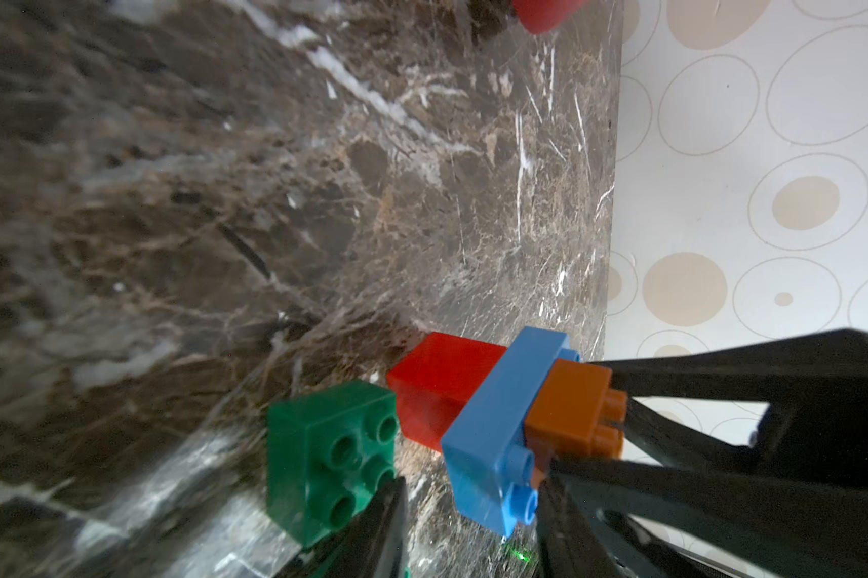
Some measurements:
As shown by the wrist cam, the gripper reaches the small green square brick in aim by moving up.
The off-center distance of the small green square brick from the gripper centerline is 1.5 in left.
